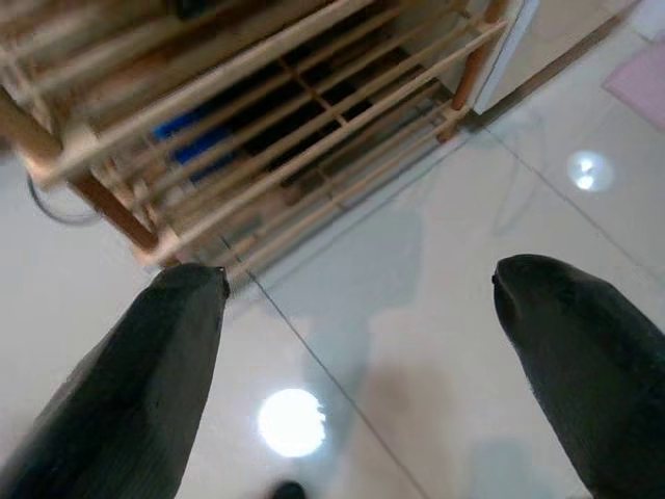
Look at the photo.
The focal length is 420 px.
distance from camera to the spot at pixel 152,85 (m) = 0.327
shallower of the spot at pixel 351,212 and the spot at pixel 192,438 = spot at pixel 192,438
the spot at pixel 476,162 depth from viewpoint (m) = 0.824
